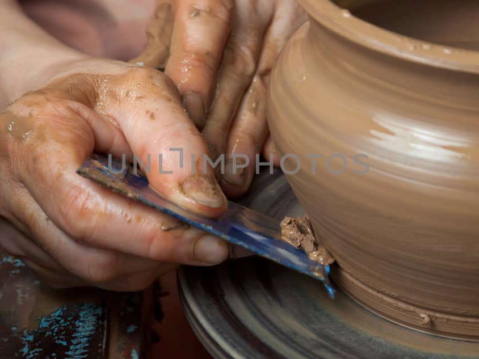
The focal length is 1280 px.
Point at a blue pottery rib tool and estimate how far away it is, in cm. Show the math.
Location: (222, 227)
Edge pixels: (83, 164), (328, 271)
Size in the image = sqrt((328 - 83)**2 + (271 - 164)**2) = 267 px
Physical size ~ 11.0 cm
Distance from the camera = focal length * physical size / size in the image = 1280 * 11.0 / 267 = 52.7 cm
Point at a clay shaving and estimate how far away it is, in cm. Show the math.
Location: (305, 239)
Edge pixels: (283, 218), (330, 264)
Size in the image = sqrt((330 - 283)**2 + (264 - 218)**2) = 66 px
Physical size ~ 2.8 cm
Distance from the camera = focal length * physical size / size in the image = 1280 * 2.8 / 66 = 54.3 cm
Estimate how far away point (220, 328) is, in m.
0.533
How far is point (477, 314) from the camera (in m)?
0.517
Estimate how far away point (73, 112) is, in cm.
54.2
